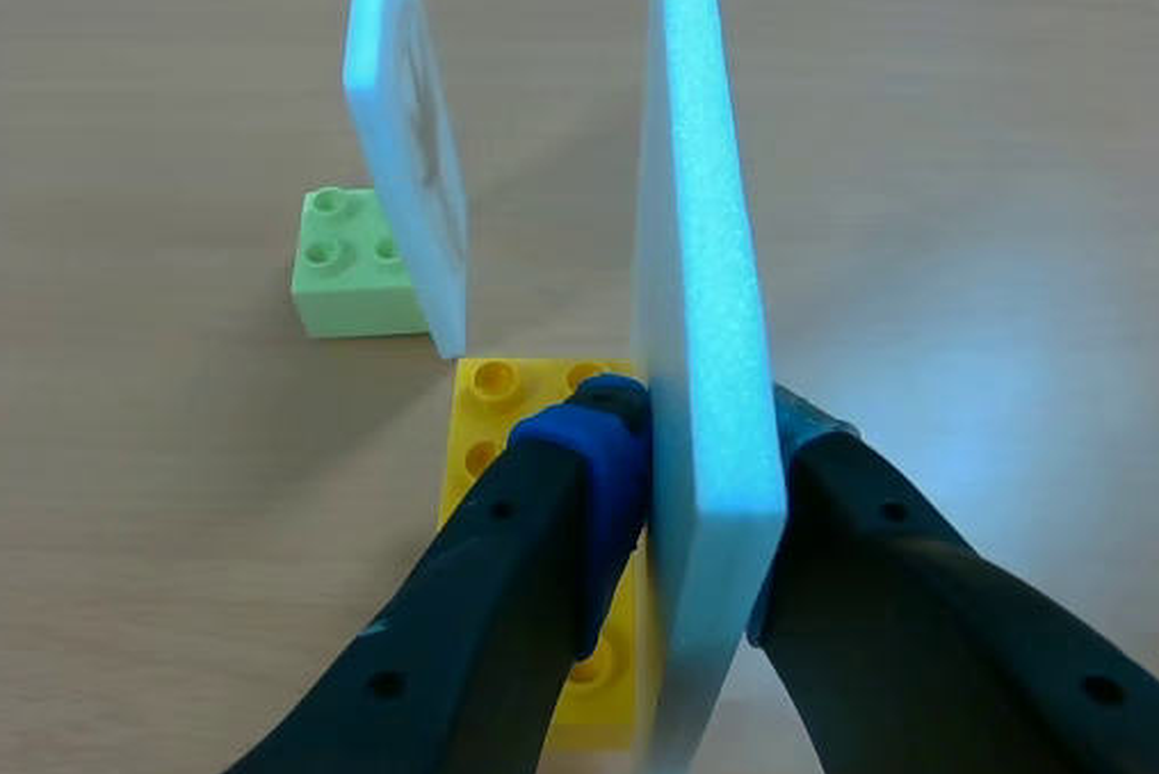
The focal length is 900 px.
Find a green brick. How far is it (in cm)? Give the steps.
Pixel: (357, 259)
Opposite edges: (350, 191), (359, 334)
Span in pixels = √((359 - 350)² + (334 - 191)²) = 143 px
Actual span ≈ 3.3 cm
Depth = focal length × actual span / span in pixels = 900 × 3.3 / 143 = 20.8 cm
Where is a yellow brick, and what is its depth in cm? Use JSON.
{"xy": [473, 423], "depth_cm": 17.6}
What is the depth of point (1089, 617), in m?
0.188
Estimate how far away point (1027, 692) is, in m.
0.065
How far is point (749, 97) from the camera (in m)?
0.264
